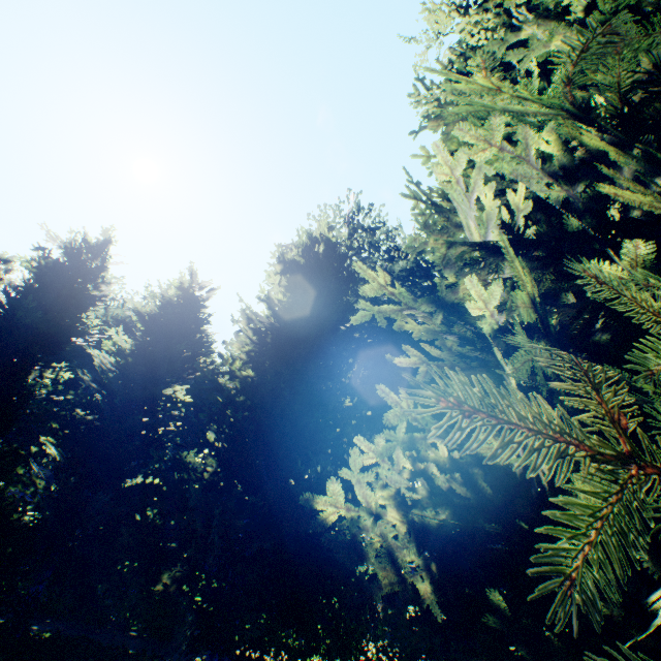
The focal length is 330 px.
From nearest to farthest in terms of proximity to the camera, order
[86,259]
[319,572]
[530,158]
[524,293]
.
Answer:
[524,293] < [530,158] < [319,572] < [86,259]

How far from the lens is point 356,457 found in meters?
4.42

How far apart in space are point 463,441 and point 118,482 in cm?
1060

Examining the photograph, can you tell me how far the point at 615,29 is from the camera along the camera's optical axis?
2484mm

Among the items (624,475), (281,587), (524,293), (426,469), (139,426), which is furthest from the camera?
(139,426)

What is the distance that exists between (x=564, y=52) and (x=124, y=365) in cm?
1310

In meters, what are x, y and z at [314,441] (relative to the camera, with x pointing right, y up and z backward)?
(-0.47, -3.27, -9.73)

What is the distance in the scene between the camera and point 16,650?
24.1ft

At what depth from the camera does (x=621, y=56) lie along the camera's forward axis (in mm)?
2529

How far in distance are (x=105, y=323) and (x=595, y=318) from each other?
115 feet

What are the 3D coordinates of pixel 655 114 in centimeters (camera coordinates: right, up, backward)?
(255, 170, -259)

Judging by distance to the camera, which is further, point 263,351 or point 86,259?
point 86,259

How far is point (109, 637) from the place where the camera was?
9.42 m

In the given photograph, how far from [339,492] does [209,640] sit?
551 centimetres

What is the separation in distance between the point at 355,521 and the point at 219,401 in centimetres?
726

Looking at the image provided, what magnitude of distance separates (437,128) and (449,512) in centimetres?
1166

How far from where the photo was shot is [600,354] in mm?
3662

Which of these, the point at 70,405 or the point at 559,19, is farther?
the point at 70,405

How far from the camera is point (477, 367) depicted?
5.39 m

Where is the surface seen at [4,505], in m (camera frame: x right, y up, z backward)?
(-8.47, -4.55, -8.59)

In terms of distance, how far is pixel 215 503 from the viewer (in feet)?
25.3

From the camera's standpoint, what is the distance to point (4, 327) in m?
11.5

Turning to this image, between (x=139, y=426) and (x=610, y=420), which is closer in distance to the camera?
(x=610, y=420)
